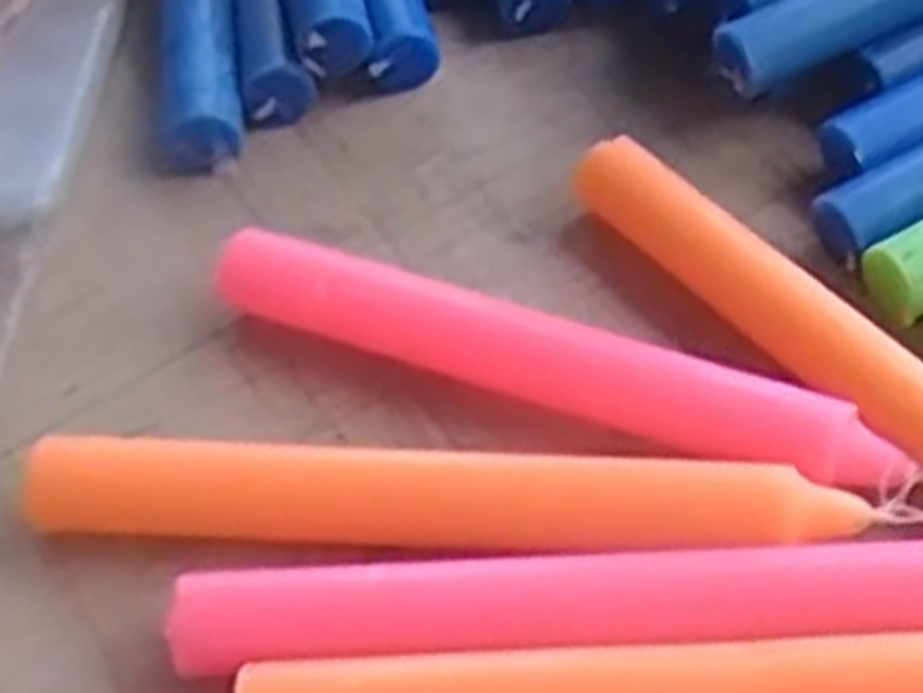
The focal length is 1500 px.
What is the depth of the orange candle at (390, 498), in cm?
30.2
